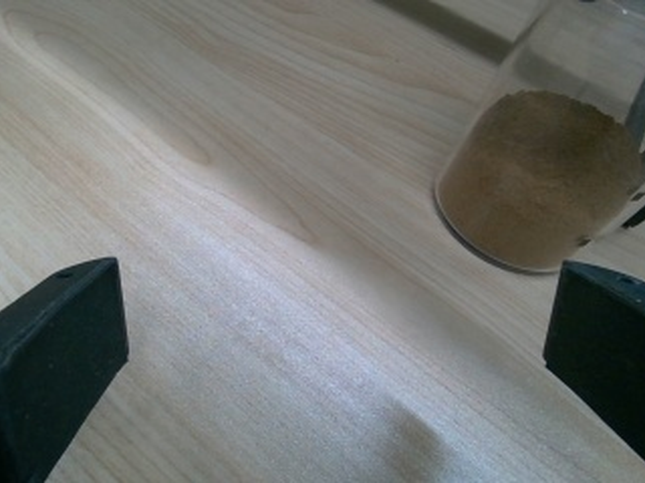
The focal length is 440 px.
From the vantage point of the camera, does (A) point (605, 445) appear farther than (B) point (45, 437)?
Yes

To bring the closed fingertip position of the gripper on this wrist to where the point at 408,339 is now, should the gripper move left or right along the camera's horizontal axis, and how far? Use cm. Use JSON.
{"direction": "right", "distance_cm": 2.3}

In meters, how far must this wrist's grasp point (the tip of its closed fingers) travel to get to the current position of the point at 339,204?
0.049

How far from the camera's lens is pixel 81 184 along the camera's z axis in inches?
5.31

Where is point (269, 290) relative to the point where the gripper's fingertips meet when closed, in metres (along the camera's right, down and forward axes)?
(-0.017, 0.008, 0.015)

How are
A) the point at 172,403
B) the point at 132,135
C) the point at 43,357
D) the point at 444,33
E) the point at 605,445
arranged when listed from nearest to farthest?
the point at 43,357
the point at 172,403
the point at 605,445
the point at 132,135
the point at 444,33

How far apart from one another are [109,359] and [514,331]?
0.117m

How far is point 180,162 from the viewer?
151mm

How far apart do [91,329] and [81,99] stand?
0.397 feet

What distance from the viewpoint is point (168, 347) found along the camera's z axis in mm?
110

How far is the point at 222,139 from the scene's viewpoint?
16.3cm

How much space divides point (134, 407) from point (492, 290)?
0.114 meters

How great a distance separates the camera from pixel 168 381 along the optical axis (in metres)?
0.105

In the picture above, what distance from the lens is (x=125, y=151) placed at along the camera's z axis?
0.148 metres

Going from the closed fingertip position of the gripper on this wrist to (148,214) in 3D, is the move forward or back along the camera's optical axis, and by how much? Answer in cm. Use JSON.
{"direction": "forward", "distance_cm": 2.1}

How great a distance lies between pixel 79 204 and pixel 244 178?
54 mm

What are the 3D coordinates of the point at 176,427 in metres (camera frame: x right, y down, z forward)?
(-0.034, 0.043, 0.099)

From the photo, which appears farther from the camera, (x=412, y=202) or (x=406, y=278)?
(x=412, y=202)

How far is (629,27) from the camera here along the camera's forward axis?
0.102m

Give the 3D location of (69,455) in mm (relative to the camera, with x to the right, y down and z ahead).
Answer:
(-54, 46, 90)

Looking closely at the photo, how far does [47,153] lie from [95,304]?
91 millimetres

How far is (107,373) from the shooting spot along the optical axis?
80 mm

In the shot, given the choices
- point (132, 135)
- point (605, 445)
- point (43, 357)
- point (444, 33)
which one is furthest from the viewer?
point (444, 33)

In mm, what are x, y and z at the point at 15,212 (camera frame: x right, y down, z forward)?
(-90, -9, 123)

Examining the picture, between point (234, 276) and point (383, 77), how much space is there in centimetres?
14.1

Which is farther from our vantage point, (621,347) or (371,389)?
(371,389)

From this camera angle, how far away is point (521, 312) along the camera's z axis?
14.6 centimetres
